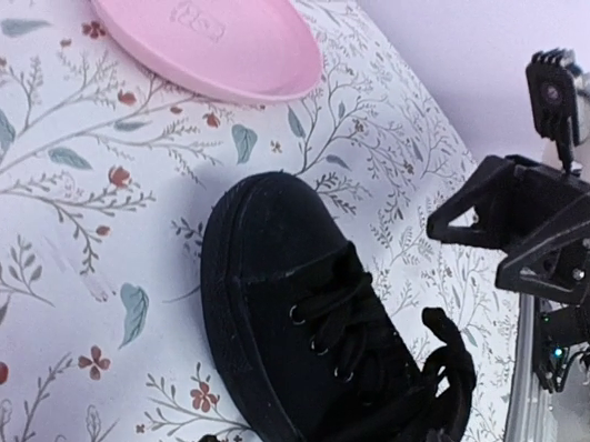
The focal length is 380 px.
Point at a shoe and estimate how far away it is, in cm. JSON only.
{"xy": [316, 365], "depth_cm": 15.7}
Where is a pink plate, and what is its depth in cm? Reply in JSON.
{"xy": [231, 50], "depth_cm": 24.7}
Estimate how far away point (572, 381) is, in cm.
59.2
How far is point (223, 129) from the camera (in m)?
0.221
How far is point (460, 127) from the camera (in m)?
0.608
